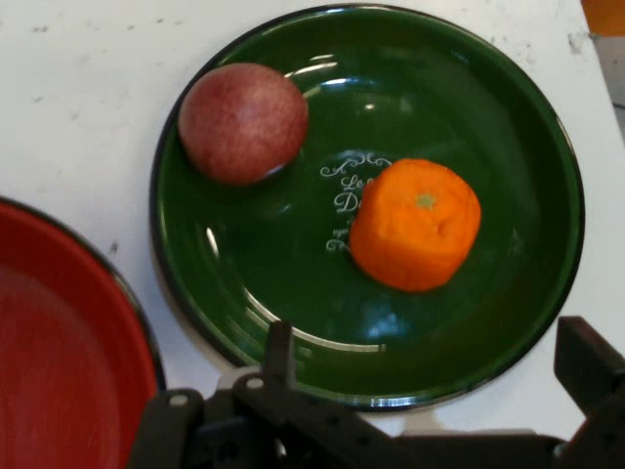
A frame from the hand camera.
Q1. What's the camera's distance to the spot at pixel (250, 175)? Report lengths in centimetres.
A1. 30.2cm.

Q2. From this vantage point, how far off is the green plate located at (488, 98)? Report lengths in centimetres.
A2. 34.9cm.

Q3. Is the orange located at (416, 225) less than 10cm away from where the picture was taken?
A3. Nope.

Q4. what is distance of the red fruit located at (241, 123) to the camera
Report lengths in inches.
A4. 11.3in.

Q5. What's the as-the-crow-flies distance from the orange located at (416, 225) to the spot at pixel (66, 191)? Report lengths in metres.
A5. 0.194m.

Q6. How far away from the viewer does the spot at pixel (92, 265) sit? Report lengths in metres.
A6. 0.286m.

